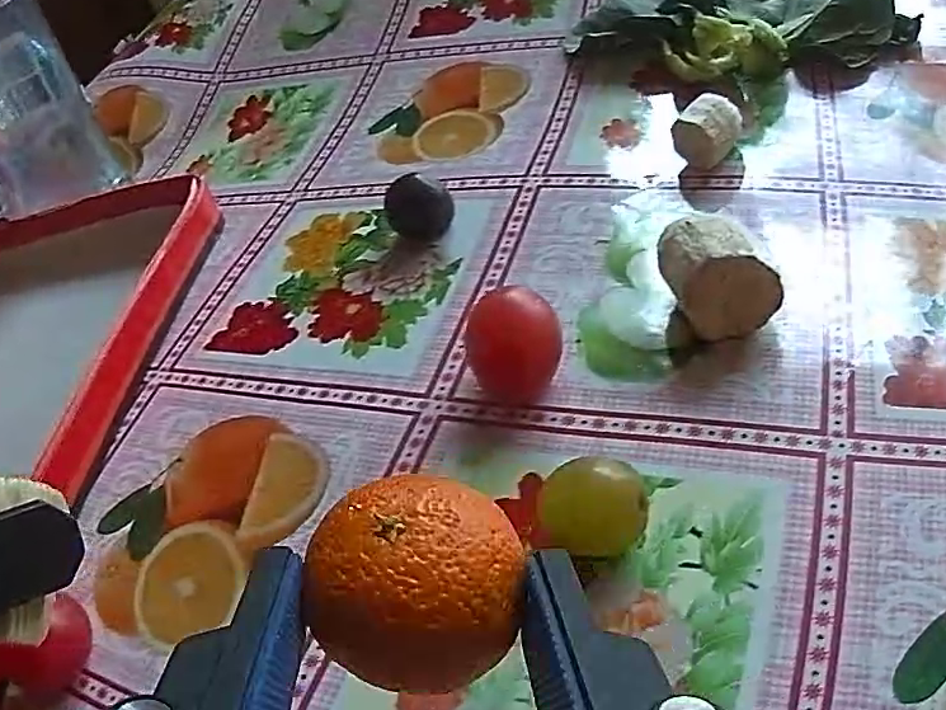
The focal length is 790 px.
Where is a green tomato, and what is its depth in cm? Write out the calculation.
Location: (594, 503)
Edges: (539, 498), (648, 519)
Size in the image = √((648 - 539)² + (519 - 498)²) = 111 px
Physical size ≈ 2.8 cm
Distance from the camera = focal length × physical size / size in the image = 790 × 2.8 / 111 = 19.9 cm
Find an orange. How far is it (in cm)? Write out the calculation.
Location: (417, 579)
Edges: (320, 522), (515, 645)
Size in the image = √((515 - 320)² + (645 - 522)²) = 231 px
Physical size ≈ 3.5 cm
Distance from the camera = focal length × physical size / size in the image = 790 × 3.5 / 231 = 12.0 cm
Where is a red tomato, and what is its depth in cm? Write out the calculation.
Location: (512, 342)
Edges: (513, 286), (513, 405)
Size in the image = 405 - 286 = 119 px
Physical size ≈ 3.5 cm
Distance from the camera = focal length × physical size / size in the image = 790 × 3.5 / 119 = 23.2 cm
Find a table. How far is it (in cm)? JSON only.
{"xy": [897, 446], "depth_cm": 18.4}
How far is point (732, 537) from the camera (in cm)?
18.4
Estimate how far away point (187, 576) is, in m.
0.230
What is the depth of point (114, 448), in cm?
28.5
